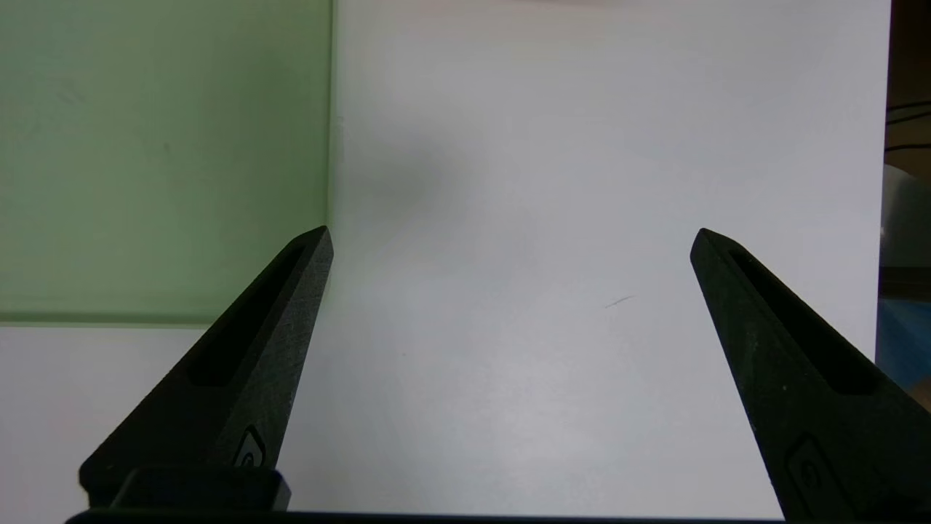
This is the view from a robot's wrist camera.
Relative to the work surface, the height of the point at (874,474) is 26.5 centimeters.
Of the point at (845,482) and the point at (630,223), the point at (630,223) is lower.
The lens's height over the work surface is 32.2 centimeters.
